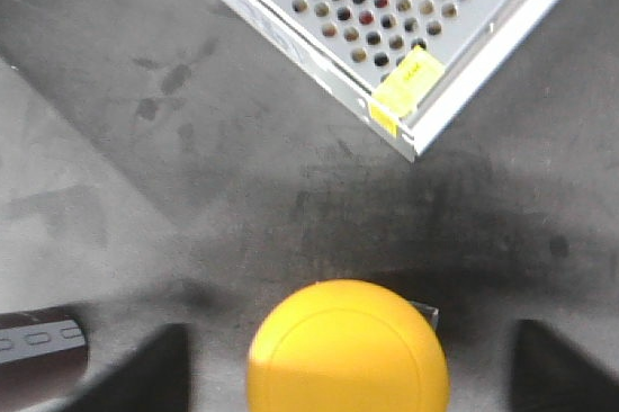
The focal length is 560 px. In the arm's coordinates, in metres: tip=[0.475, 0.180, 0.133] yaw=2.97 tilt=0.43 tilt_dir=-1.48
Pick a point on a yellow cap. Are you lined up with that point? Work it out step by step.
Yellow cap: at (349, 377)
Spot straight below the gripper: (352, 362)
Gap right in the picture ≈ 0.000 m
Gap up in the picture ≈ -0.001 m
Picture right, in the arm's axes = (cos(yaw), sin(yaw)) = (cos(2.97), sin(2.97)) = (-0.985, 0.171)
Picture up, in the arm's axes = (-sin(yaw), cos(yaw)) = (-0.171, -0.985)
Move = gap right · picture right + gap up · picture up = 0.000 · (-0.985, 0.171) + (-0.001) · (-0.171, -0.985) = (0.000, 0.001) m
Goal = tip + move = (0.475, 0.180) + (0.000, 0.001) = (0.475, 0.181) m
Length of the move = √(0.000² + 0.001²) = 0.001 m
Lined up (within 0.02 m)? 0.001 < 0.02, so yes
